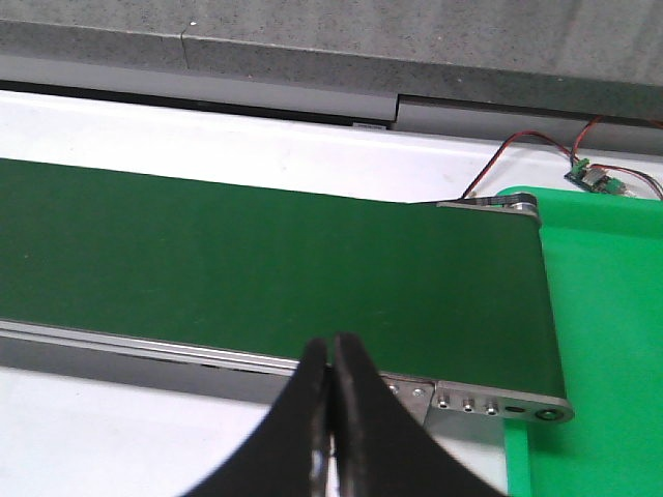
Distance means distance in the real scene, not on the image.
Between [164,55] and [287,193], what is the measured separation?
0.242 m

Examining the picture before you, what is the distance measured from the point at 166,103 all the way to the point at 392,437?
59.3cm

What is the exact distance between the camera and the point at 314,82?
1.746ft

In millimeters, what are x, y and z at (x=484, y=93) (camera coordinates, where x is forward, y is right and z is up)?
(511, 156, 142)

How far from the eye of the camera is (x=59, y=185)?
40.6 cm

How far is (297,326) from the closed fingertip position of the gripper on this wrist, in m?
0.214

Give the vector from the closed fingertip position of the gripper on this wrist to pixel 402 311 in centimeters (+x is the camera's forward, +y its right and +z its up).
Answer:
(22.0, 4.6, -1.7)

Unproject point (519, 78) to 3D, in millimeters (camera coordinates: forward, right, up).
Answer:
(495, 184, 152)

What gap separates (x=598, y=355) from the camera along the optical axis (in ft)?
1.281

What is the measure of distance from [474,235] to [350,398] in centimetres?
31.5

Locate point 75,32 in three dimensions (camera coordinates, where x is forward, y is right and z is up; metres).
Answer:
(0.534, -0.263, 0.212)

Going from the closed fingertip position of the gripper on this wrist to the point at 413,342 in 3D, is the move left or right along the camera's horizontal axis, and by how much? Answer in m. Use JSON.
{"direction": "right", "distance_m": 0.051}

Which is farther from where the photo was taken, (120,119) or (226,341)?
(120,119)

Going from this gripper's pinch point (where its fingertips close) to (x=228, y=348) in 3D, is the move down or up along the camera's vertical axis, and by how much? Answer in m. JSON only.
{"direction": "down", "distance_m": 0.038}

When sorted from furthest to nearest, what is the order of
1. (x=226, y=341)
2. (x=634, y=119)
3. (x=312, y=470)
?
(x=634, y=119) → (x=226, y=341) → (x=312, y=470)

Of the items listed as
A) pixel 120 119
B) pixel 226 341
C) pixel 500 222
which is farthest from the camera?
pixel 120 119

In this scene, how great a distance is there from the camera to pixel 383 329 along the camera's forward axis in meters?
0.328

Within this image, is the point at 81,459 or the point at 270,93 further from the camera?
the point at 270,93

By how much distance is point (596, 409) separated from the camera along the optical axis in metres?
0.362

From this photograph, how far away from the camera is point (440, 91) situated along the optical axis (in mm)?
519

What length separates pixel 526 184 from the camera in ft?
1.705

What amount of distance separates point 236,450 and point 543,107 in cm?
52.2

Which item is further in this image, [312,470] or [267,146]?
[267,146]

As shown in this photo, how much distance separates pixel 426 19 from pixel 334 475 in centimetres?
55.1

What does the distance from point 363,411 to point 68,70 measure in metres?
0.622

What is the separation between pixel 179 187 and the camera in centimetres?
40.9

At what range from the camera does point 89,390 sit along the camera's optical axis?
1.209ft
